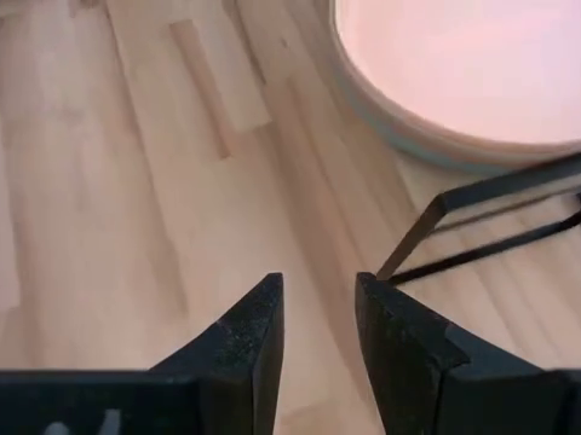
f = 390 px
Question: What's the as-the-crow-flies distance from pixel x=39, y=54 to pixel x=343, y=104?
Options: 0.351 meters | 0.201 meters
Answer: 0.351 meters

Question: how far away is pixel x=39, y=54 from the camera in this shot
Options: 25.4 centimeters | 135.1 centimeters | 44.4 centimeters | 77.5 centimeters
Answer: 44.4 centimeters

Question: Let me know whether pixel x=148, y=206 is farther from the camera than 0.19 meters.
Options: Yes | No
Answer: Yes

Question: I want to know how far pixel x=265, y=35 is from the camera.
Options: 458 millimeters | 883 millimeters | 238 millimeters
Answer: 458 millimeters

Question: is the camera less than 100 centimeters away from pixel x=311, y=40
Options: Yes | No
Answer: Yes

